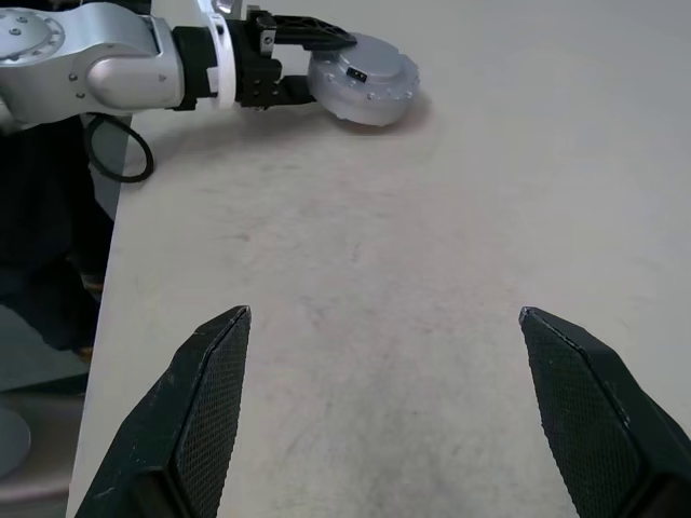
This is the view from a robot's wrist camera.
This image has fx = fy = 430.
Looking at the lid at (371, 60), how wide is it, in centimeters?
About 8.7 centimeters across.

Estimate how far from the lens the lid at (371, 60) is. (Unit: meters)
Roughly 0.328 meters.

